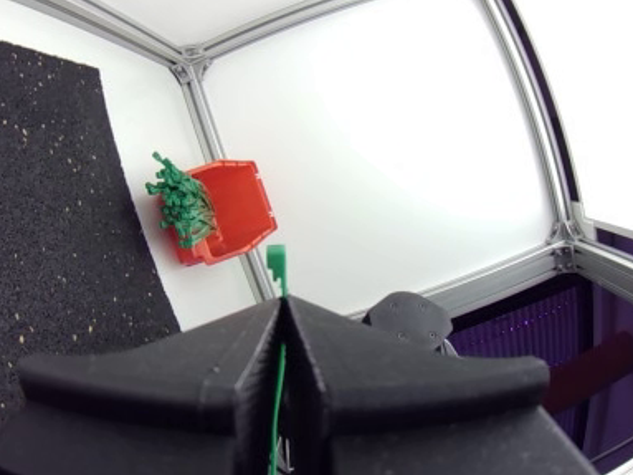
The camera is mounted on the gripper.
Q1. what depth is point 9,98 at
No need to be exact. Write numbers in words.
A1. Twenty-seven centimetres.

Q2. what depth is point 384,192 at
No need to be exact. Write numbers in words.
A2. Eighty-three centimetres.

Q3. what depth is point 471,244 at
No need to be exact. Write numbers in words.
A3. Eighty-three centimetres.

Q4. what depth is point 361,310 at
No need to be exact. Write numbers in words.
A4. Eighty-nine centimetres.

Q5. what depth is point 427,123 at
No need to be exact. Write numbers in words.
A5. Seventy-nine centimetres.

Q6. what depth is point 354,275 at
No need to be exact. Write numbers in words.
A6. Eighty-seven centimetres.

